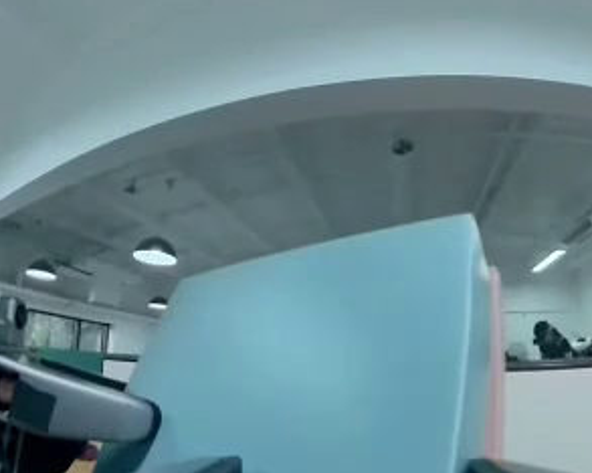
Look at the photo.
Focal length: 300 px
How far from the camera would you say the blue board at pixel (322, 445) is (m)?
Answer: I'd estimate 0.077 m.
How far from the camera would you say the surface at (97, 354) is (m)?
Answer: I'd estimate 1.120 m.
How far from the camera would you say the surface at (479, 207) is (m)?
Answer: I'd estimate 4.018 m.
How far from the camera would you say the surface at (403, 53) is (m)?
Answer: I'd estimate 1.278 m.
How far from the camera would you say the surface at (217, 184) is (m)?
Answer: I'd estimate 4.245 m.
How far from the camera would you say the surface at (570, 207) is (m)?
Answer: I'd estimate 3.473 m.
